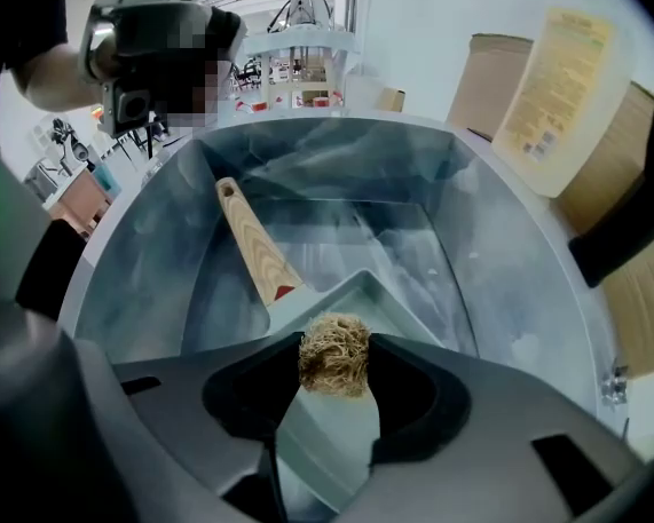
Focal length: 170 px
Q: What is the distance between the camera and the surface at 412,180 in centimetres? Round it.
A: 23 cm.
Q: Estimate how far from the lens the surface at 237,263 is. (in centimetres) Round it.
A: 20 cm.
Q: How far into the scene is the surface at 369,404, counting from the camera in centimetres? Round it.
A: 13 cm.
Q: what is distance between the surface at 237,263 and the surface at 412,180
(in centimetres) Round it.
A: 28 cm.
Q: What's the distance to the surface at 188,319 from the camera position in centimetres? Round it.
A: 17 cm.
